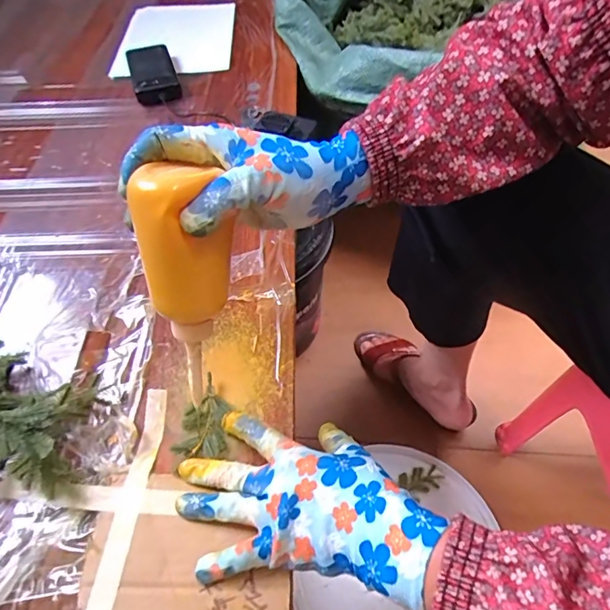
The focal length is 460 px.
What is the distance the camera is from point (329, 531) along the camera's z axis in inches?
12.21

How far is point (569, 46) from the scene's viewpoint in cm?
29.8

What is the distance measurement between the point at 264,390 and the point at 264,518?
11.8 centimetres

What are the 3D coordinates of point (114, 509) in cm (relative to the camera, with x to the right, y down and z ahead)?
(-14.8, 15.9, 35.8)

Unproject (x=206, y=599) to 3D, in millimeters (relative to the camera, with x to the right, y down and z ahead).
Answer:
(-69, 206, 321)

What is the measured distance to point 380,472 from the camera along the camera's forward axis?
1.073ft

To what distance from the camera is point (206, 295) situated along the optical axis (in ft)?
1.02

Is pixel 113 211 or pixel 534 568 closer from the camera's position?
pixel 534 568

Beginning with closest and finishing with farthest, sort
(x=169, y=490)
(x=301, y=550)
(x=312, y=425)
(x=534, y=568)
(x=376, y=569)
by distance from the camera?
(x=534, y=568) → (x=376, y=569) → (x=301, y=550) → (x=169, y=490) → (x=312, y=425)

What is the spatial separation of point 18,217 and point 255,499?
18.37 inches

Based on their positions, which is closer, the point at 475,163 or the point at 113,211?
the point at 475,163

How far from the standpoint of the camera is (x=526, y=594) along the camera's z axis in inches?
9.31

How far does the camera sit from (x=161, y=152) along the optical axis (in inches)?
11.62

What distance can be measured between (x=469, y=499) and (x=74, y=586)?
1.698ft

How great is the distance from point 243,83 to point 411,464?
0.66m

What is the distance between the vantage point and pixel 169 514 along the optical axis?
14.03 inches

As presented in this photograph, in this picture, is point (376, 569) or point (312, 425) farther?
point (312, 425)

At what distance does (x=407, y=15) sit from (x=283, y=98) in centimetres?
30.9

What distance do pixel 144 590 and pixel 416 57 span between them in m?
0.70

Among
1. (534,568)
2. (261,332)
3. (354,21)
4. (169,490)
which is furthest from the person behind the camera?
(354,21)

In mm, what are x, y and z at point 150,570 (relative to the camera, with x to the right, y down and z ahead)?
(-112, 192, 332)

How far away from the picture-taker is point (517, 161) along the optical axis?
342 millimetres

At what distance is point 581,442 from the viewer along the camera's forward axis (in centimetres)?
70.6
